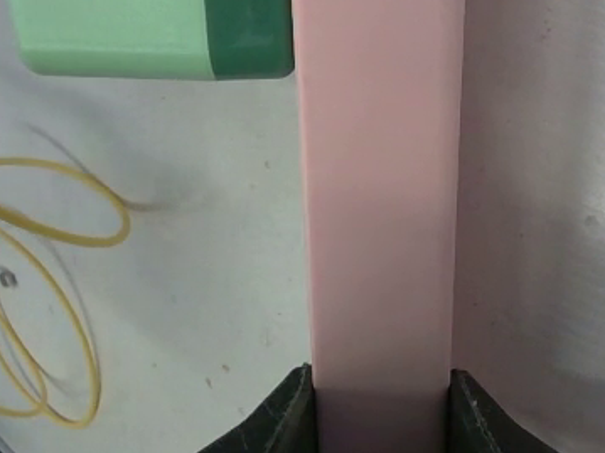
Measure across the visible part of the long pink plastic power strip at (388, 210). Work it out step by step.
Real size: about 2.5 cm
Endpoints: (307, 210), (455, 210)
Apparent size = 455 - 307 = 148 px
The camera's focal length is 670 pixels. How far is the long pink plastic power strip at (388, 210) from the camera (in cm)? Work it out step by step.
Distance from the camera = focal length * real size / apparent size = 670 * 2.5 / 148 = 11.3 cm
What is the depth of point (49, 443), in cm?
37.4
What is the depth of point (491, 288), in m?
0.149
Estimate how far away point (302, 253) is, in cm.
18.6
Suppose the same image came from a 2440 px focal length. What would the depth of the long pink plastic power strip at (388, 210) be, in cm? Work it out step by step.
Distance from the camera = focal length * real size / apparent size = 2440 * 2.5 / 148 = 41.2 cm
